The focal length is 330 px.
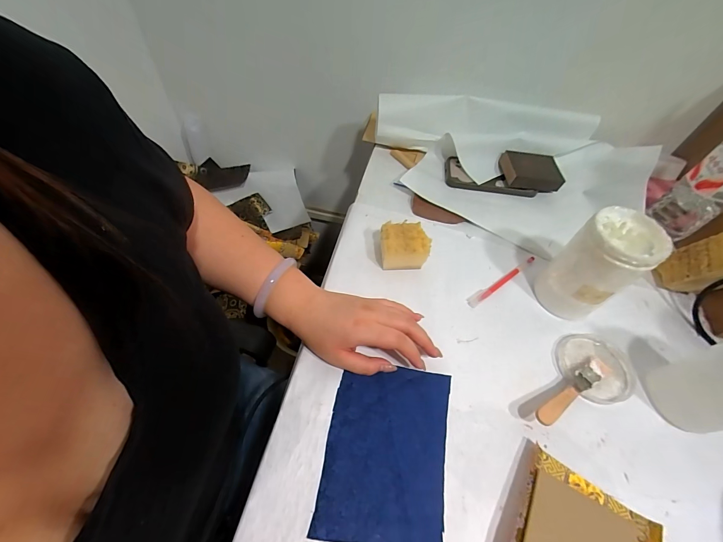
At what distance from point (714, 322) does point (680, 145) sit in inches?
15.24

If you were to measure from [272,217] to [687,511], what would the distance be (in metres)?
0.871

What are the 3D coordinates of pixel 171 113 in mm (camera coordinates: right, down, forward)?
(-445, -370, 770)

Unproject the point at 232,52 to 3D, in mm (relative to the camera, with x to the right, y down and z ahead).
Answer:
(-240, -408, 614)

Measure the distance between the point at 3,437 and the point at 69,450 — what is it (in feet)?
0.107

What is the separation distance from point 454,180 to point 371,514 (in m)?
0.513

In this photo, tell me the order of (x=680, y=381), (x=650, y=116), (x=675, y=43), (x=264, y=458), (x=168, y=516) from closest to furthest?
1. (x=168, y=516)
2. (x=264, y=458)
3. (x=680, y=381)
4. (x=675, y=43)
5. (x=650, y=116)

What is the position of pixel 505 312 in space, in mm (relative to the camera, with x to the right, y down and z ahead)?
(199, 58, 454)

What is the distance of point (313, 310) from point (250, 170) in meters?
0.647

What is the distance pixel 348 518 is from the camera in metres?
0.314

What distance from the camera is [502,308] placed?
1.500 feet

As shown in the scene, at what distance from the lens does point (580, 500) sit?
334mm

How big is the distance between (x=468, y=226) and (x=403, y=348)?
275mm

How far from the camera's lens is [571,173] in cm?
61.0

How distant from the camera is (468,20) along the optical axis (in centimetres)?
36.1

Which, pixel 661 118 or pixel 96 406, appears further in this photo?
pixel 661 118

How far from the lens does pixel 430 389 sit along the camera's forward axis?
388 mm

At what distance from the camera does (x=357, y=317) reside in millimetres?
362

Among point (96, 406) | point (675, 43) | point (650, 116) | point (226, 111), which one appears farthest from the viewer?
point (226, 111)

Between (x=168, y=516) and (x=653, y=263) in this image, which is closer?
(x=168, y=516)

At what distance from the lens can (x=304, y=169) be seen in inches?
34.16

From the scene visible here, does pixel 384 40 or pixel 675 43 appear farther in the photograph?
pixel 675 43

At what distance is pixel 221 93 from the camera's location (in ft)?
2.292
